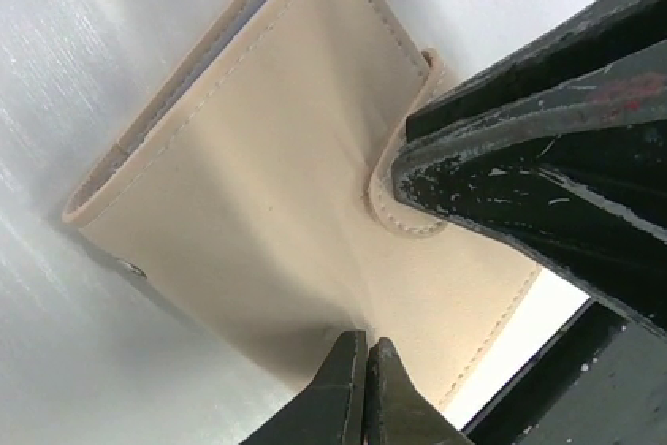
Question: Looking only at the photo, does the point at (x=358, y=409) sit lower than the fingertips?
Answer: yes

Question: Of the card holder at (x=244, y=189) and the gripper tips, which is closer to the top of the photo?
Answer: the card holder at (x=244, y=189)

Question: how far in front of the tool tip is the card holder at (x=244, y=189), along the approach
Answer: 1.2 cm

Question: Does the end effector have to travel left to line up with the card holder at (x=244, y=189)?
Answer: yes

